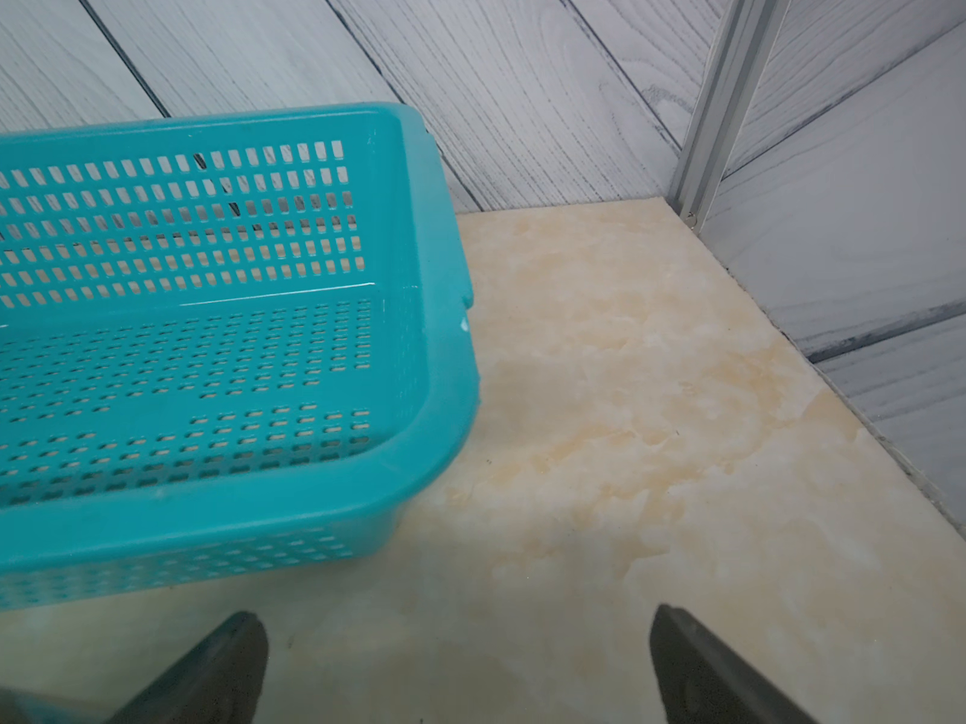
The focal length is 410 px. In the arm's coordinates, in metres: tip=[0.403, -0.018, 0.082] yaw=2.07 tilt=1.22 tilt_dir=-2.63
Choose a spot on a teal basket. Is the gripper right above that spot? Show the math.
Teal basket: at (183, 385)
Going straight down, the gripper lands at: (469, 680)
Gap right in the picture ≈ -0.169 m
Gap up in the picture ≈ 0.135 m
Picture right, in the arm's axes = (cos(yaw), sin(yaw)) = (cos(2.07), sin(2.07)) = (-0.479, 0.878)
Picture up, in the arm's axes = (-sin(yaw), cos(yaw)) = (-0.878, -0.479)
Move = gap right × picture right + gap up × picture up = -0.169 × (-0.479, 0.878) + 0.135 × (-0.878, -0.479) = (-0.038, -0.213) m
New position = tip + move = (0.403, -0.018) + (-0.038, -0.213) = (0.365, -0.231) m
Distance to move = √((-0.038)² + (-0.213)²) = 0.216 m
Lined up (within 0.02 m)? 0.216 ≥ 0.02, so no
